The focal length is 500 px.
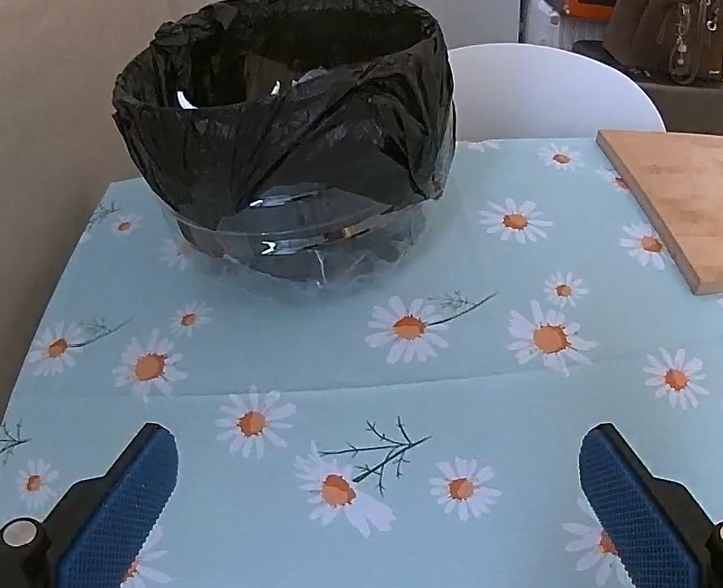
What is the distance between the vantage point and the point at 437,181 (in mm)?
351

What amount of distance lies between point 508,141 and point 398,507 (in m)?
0.424

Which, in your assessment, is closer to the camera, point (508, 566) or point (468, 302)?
point (508, 566)

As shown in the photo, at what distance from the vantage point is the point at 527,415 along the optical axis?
1.015 ft

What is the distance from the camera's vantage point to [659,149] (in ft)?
1.591

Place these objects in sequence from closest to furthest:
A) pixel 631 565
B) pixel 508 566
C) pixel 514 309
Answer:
pixel 631 565
pixel 508 566
pixel 514 309

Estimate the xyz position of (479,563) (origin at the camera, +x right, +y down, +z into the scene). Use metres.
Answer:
(0.065, 0.152, 0.248)

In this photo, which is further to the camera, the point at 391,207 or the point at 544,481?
the point at 391,207

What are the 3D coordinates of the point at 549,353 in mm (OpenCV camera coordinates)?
(134, 43, 340)

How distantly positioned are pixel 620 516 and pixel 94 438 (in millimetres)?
347

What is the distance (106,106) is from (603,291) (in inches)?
25.85

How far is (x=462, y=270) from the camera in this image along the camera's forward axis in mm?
404

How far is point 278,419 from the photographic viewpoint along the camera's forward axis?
32.5cm

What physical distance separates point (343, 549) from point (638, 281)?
0.314m

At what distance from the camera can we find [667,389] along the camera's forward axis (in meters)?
0.307

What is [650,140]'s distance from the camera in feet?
1.639

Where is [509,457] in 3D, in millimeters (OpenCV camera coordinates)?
(92, 102, 291)

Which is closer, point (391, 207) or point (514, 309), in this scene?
point (391, 207)

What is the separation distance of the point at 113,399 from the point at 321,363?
0.538 feet

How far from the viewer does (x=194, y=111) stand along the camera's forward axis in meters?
0.251

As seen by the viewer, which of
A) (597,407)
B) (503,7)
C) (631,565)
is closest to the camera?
(631,565)

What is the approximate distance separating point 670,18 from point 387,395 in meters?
1.019

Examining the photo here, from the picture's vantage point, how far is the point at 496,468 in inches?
11.31
